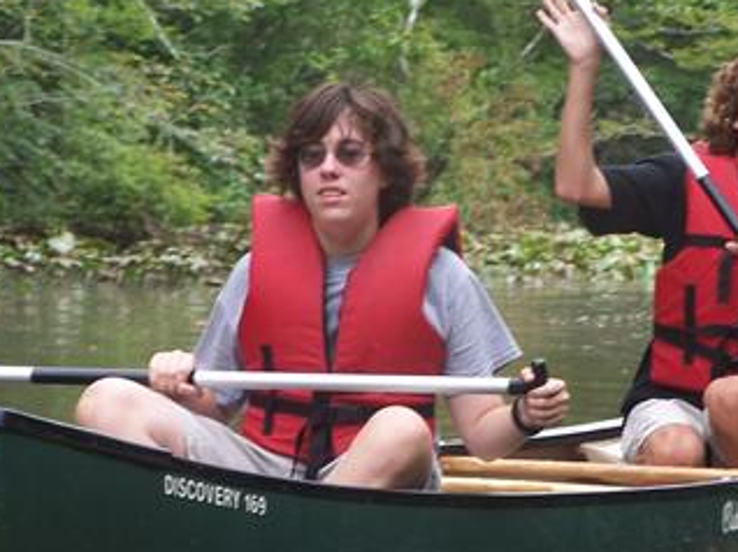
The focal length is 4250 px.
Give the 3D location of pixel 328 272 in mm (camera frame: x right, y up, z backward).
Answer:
(-77, 7, -8087)

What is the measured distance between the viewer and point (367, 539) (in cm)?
762

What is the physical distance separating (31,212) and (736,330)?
1517 cm

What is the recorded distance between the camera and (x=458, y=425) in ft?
25.8

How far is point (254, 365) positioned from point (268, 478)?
811mm

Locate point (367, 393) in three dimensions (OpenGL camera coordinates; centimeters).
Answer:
(0, -22, -800)

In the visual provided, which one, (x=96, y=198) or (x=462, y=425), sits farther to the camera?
(x=96, y=198)

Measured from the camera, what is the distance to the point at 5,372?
8014 millimetres

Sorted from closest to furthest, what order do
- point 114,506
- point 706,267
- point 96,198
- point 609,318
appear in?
point 114,506 → point 706,267 → point 609,318 → point 96,198

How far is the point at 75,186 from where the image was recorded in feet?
80.5

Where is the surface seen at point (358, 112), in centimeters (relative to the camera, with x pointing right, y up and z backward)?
(-2, 30, -784)

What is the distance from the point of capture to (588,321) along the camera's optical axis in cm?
2090

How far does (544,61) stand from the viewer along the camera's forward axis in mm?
34257

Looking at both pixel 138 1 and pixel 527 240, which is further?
pixel 527 240

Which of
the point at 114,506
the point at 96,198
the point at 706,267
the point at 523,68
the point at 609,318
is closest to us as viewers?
the point at 114,506

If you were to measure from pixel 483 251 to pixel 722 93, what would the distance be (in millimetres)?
17724

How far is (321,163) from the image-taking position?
311 inches

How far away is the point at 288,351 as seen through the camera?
8044 millimetres

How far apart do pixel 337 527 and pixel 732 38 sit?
2538 cm

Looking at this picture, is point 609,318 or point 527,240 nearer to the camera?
point 609,318

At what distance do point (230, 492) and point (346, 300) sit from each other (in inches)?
30.6

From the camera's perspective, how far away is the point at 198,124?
26376mm

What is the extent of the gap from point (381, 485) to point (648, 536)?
35.6 inches
